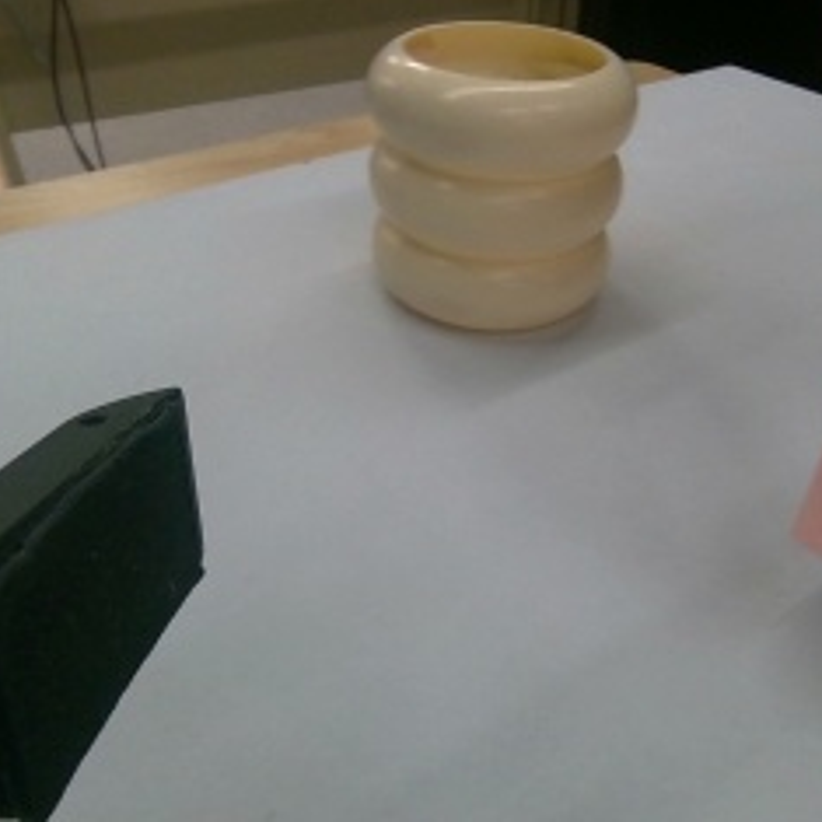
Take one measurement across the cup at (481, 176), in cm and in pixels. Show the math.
Actual size ≈ 9.6 cm
Edges: (372, 176), (620, 176)
Size in the image = 620 − 372 = 248 px
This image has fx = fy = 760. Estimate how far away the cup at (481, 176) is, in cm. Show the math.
Depth = focal length × actual size / size in the image = 760 × 9.6 / 248 = 29.4 cm
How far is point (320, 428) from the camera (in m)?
0.268
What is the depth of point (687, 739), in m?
0.188
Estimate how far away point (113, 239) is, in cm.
36.0
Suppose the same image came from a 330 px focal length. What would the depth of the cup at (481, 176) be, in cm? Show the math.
Depth = focal length × actual size / size in the image = 330 × 9.6 / 248 = 12.8 cm
